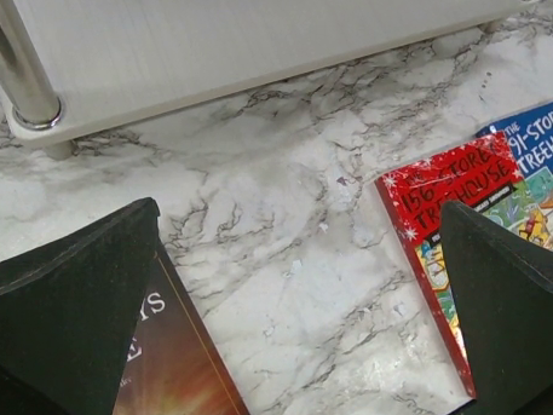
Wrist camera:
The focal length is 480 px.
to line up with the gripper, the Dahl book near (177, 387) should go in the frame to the right.
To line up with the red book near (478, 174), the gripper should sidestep right.
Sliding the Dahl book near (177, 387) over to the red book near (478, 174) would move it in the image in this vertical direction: up.
